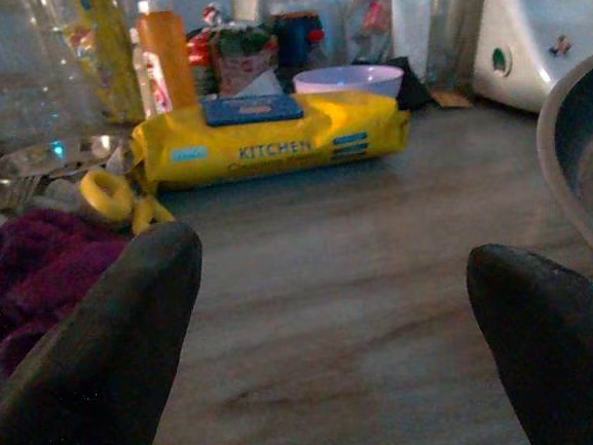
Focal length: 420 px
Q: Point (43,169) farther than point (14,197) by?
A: Approximately 7.6 cm
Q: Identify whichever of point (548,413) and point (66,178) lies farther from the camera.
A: Point (66,178)
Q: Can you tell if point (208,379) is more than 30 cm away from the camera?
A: No
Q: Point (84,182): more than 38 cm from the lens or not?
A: No
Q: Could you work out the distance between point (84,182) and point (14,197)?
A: Approximately 10.7 cm
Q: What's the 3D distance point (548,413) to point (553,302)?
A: Approximately 1.9 cm
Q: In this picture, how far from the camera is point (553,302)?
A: Approximately 6.9 cm
